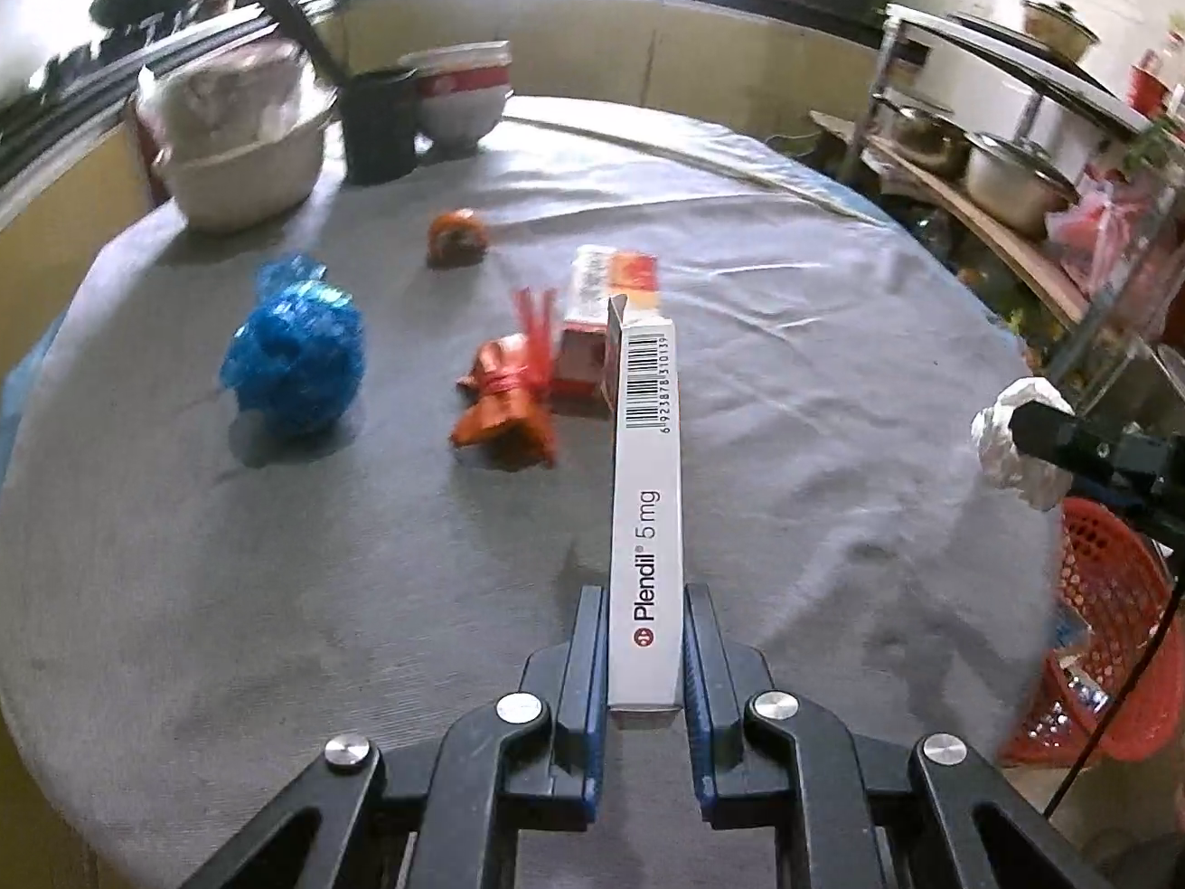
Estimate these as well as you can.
From this vantage point, how far off is the slim white box at (644, 582)? Give it in m. Format: JSON Answer: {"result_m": 0.111}
Set the gripper width for the slim white box at (644, 582): how wide is it? Give it in m. Format: JSON Answer: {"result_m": 0.015}
